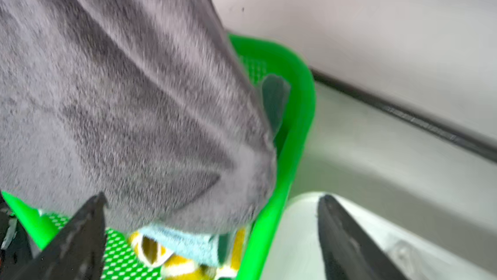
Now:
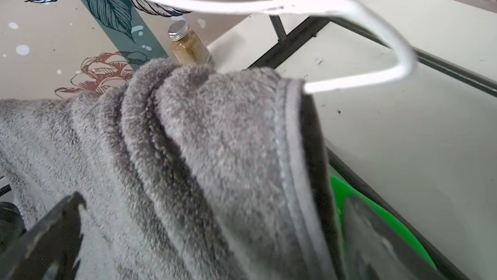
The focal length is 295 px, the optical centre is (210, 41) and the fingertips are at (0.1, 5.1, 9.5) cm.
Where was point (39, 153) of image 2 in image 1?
out of view
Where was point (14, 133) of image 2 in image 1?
out of view
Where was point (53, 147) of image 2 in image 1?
out of view
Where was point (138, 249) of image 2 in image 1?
[76, 71]
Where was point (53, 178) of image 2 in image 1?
out of view
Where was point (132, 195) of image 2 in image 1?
[61, 16]
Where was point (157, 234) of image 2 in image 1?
[89, 35]
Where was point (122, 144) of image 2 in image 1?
out of view
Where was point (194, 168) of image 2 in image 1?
out of view
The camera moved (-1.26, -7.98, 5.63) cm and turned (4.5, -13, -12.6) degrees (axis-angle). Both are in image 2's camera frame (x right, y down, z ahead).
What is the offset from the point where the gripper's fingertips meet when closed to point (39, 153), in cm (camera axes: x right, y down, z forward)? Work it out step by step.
Same point in image 1: out of view, so can't triangulate
Depth by eye: about 21.1 cm
Right of the camera: about -12.3 cm
Down from the camera: about 7.5 cm
Offset = (right, down, depth) - fingertips = (-12.3, 7.5, 21.1) - (0.1, 5.1, 9.5) = (-12.4, 2.4, 11.6) cm
Between the fingers? no
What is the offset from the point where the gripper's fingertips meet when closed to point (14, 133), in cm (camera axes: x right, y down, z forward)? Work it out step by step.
Same point in image 1: out of view, so can't triangulate
Depth by eye: about 22.5 cm
Right of the camera: about -15.0 cm
Down from the camera: about 6.5 cm
Offset = (right, down, depth) - fingertips = (-15.0, 6.5, 22.5) - (0.1, 5.1, 9.5) = (-15.1, 1.4, 13.0) cm
Between the fingers? no
